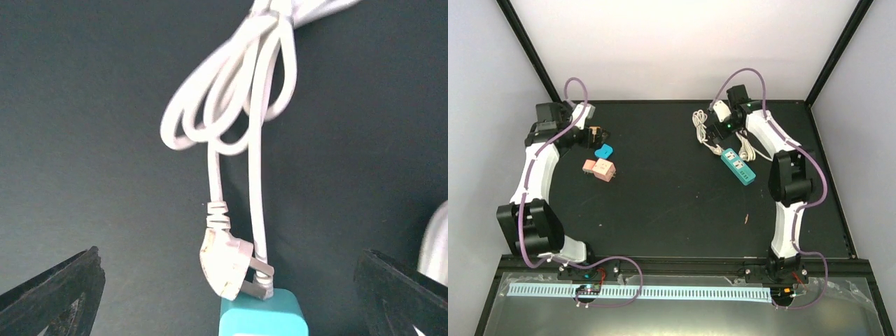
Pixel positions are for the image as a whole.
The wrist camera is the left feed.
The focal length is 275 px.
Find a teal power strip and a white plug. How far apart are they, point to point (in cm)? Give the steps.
Teal power strip: pixel (264, 317), depth: about 14.7 cm
White plug: pixel (225, 269), depth: about 15.1 cm
Difference across the image: about 3.2 cm
Depth difference = 15.1 - 14.7 = 0.4 cm
Total distance = sqrt(difference across the image^2 + depth difference^2) = sqrt(3.2^2 + 0.4^2) = 3.2 cm
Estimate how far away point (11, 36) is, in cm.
19.3
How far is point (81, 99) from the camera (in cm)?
18.9
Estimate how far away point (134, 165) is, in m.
0.187
